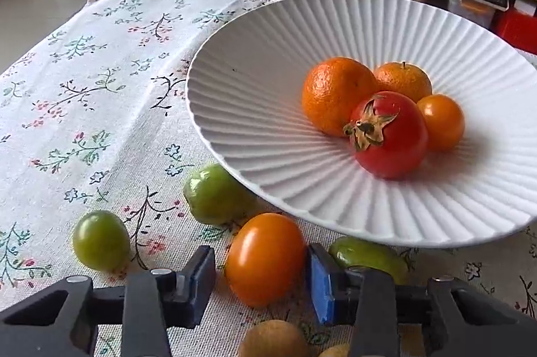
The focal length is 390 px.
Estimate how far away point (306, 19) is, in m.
0.248
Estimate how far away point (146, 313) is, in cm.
7.5
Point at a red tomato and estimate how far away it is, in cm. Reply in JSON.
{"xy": [386, 130], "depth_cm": 15.1}
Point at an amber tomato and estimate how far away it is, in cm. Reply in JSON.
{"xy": [266, 255], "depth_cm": 12.7}
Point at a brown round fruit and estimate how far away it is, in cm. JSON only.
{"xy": [275, 339], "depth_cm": 12.1}
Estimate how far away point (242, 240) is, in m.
0.133
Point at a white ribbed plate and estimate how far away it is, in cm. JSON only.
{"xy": [475, 193], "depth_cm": 14.8}
